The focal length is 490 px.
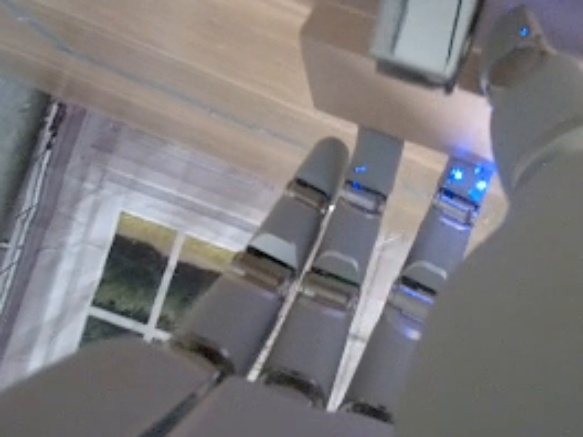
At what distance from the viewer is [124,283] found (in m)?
0.702

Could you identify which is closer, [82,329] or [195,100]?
[195,100]

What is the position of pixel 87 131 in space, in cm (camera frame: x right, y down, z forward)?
(-24.8, -9.6, 73.3)

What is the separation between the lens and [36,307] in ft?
2.351

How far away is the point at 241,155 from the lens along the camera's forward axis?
579 millimetres

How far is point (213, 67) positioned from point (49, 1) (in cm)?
9.8

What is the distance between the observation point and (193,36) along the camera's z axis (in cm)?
29.0

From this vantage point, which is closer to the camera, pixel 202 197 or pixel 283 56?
pixel 283 56

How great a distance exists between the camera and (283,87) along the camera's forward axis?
297 millimetres

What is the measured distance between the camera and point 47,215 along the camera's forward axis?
0.728 meters

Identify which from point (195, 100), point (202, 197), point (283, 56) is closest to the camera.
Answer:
point (283, 56)

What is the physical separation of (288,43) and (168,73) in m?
0.161

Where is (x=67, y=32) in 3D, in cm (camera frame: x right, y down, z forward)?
(-14.2, -11.2, 39.8)

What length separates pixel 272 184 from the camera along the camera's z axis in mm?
669

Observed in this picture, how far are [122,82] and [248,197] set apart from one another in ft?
0.781

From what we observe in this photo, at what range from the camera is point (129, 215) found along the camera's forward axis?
71.1cm

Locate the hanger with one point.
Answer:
(350, 45)

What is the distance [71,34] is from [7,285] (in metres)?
0.437
